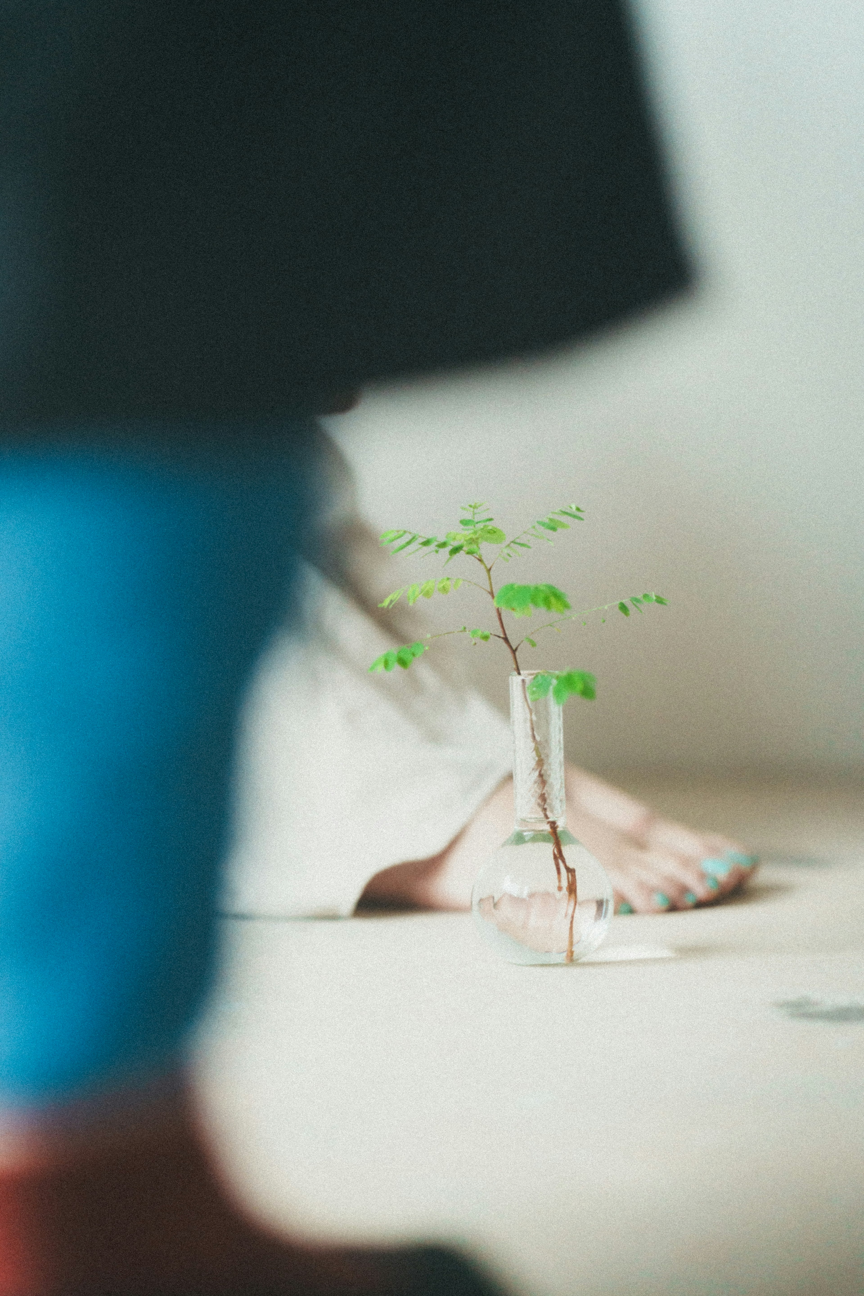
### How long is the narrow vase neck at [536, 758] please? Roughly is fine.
9cm.

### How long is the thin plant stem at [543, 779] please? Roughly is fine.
23cm.

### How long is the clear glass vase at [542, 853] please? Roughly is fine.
16cm.

